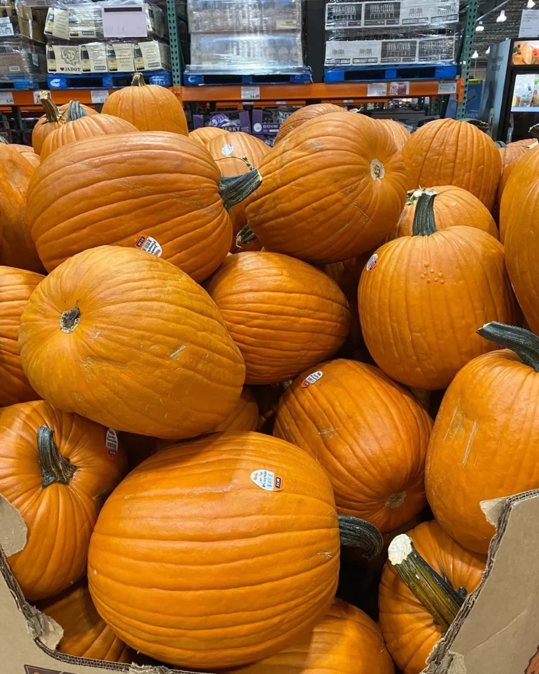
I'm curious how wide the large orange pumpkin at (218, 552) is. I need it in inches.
11.6 in.
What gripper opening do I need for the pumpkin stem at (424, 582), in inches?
1.7 in.
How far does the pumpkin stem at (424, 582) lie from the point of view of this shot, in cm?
90.5 cm.
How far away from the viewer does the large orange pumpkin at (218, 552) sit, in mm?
855 mm.
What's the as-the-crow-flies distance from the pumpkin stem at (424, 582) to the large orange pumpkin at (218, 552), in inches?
11.1 in.
